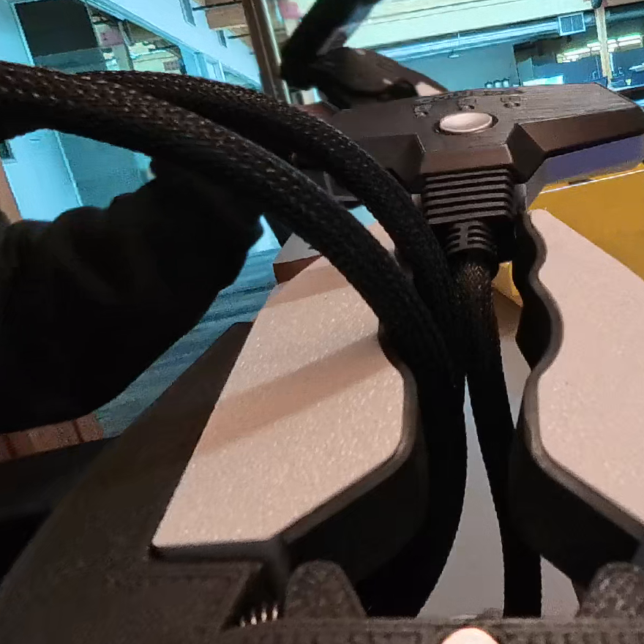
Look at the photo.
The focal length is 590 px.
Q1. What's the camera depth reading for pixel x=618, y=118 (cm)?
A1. about 13.8 cm

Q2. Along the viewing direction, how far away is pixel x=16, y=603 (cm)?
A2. about 7.1 cm

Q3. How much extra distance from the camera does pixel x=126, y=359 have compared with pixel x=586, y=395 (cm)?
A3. about 44.0 cm

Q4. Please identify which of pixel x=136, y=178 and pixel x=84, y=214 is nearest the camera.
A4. pixel x=84, y=214

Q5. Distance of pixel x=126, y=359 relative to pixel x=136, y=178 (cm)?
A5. about 513.8 cm

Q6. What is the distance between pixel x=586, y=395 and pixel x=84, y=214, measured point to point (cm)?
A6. about 49.0 cm

